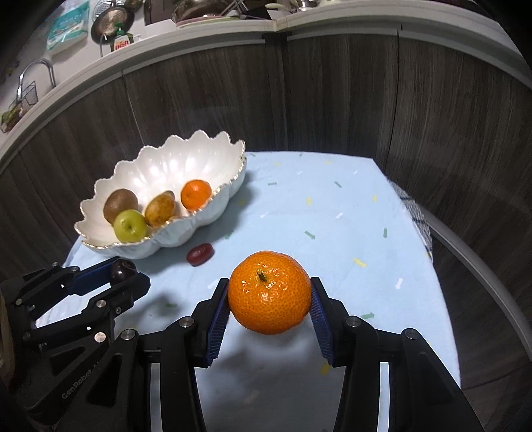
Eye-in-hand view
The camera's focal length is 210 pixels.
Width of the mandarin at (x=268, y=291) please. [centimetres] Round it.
4 centimetres
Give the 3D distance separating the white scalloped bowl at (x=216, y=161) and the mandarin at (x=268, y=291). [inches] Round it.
12 inches
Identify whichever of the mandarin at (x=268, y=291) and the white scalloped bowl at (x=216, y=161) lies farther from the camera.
the white scalloped bowl
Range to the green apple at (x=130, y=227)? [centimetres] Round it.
22 centimetres
